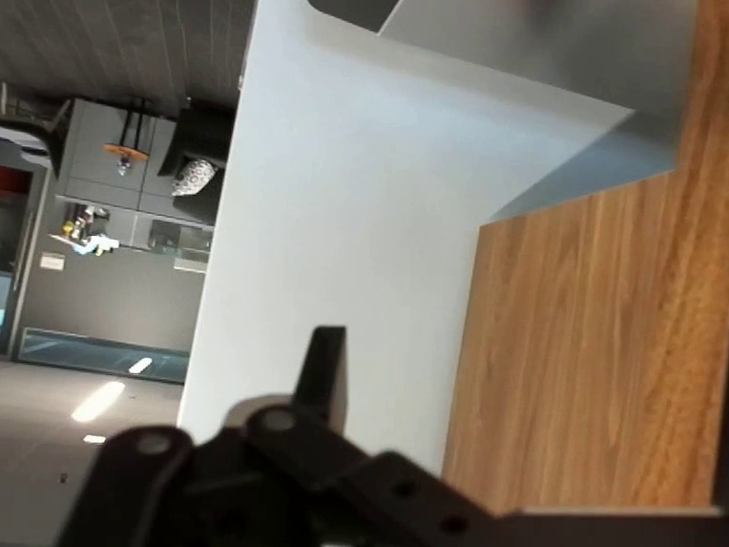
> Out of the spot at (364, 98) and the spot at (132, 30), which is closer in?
The spot at (364, 98) sits closer.
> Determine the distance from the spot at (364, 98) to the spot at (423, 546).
That's roughly 0.8 m.
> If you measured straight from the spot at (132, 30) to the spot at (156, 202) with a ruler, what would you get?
Roughly 1.8 m in a straight line.
